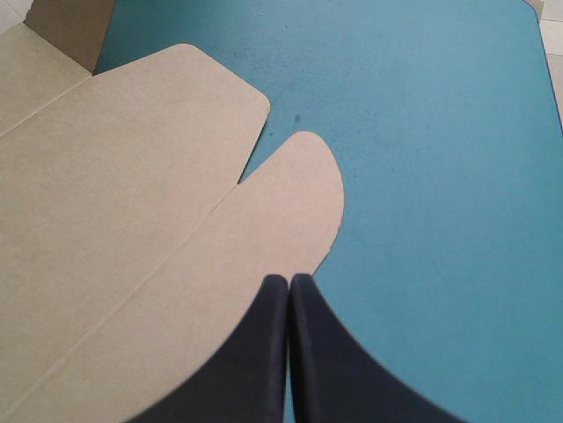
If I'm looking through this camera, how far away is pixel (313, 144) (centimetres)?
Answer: 44.2 cm or so.
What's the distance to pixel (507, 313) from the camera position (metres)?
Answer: 0.383 m, roughly.
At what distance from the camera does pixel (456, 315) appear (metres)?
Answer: 0.372 m or so.
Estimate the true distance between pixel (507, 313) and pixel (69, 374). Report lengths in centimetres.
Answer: approx 35.1 cm
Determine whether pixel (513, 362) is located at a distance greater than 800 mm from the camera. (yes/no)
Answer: No.
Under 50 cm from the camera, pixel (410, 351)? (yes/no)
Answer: Yes.
